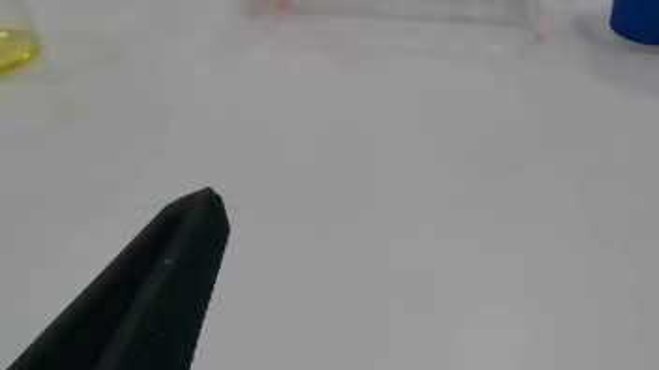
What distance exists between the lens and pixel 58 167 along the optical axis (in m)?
0.378

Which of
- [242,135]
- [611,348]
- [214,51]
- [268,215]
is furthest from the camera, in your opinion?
[214,51]

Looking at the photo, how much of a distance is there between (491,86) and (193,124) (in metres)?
0.205

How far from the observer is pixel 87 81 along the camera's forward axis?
1.486 ft

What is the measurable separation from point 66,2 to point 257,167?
290 mm

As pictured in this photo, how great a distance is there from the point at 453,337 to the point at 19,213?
24.0cm

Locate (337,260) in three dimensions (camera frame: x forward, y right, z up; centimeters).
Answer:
(30.9, 0.5, -3.9)

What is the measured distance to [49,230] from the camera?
33.7 cm

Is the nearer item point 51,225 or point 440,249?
point 440,249

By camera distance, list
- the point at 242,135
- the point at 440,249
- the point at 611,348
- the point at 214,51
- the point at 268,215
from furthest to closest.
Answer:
the point at 214,51, the point at 242,135, the point at 268,215, the point at 440,249, the point at 611,348

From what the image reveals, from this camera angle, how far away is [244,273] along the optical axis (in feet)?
1.004

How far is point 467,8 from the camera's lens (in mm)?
523

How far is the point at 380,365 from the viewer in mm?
260

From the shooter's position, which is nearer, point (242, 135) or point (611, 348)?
point (611, 348)

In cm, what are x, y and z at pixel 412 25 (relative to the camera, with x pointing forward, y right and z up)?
(51.1, 7.1, 13.2)

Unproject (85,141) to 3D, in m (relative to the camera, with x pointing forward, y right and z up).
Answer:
(0.399, -0.147, 0.026)

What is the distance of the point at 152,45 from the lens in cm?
49.3

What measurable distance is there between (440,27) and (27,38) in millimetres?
306

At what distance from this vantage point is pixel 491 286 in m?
0.290

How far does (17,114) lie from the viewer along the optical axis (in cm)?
42.3

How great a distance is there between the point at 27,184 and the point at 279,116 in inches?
5.92

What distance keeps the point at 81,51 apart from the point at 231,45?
108mm

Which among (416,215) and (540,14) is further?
(540,14)
